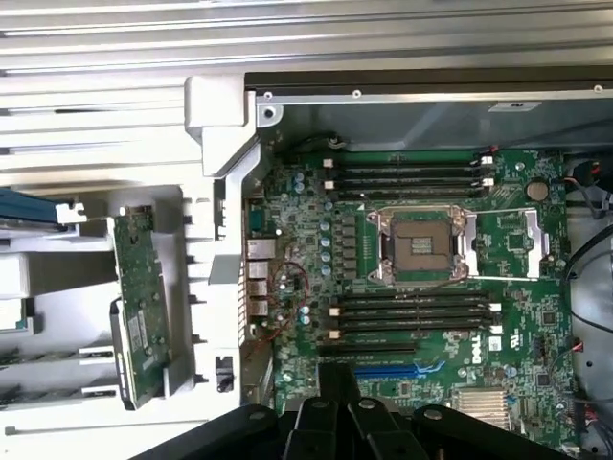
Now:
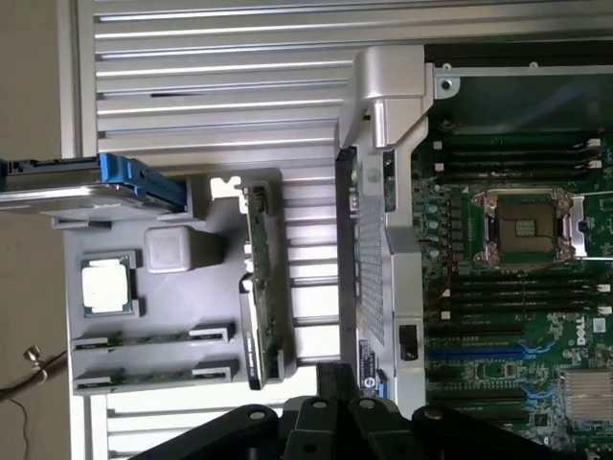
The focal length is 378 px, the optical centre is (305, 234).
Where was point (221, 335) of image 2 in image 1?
[111, 353]
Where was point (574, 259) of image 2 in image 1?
[467, 277]
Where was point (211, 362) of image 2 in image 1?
[105, 379]
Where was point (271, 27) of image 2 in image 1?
[174, 43]
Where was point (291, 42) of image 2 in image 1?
[193, 58]
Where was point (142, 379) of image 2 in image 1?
[33, 397]
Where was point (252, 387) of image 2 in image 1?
[127, 408]
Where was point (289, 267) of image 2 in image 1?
[189, 284]
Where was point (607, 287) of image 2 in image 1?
[498, 307]
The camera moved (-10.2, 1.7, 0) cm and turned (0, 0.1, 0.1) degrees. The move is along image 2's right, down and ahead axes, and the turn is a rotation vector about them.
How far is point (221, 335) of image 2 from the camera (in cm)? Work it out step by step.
Match in image 1: (111, 353)
Lens distortion: small
Without the rotation = (111, 353) rotated by (0, -0.1, -0.1) degrees = (110, 353)
Shift in x = 110 - 221 = -111 px
Pixels from centre = 110 - 305 = -195 px
Depth = (focal length * move right - pixels from centre * move ahead) / shift = (378 * (-10.2) - (-195) * 0) / (-111) = (-3855.6 - 0) / (-111) = -3855.6 / (-111) = 34.7 cm
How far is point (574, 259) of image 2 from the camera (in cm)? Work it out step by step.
Match in image 1: (467, 277)
Lens distortion: small
Without the rotation = (467, 277) rotated by (0, -0.1, -0.1) degrees = (466, 277)
Shift in x = 466 - 574 = -108 px
Pixels from centre = 466 - 305 = 161 px
Depth = (focal length * move right - pixels from centre * move ahead) / shift = (378 * (-10.2) - 161 * 0) / (-108) = (-3855.6 - 0) / (-108) = -3855.6 / (-108) = 35.7 cm
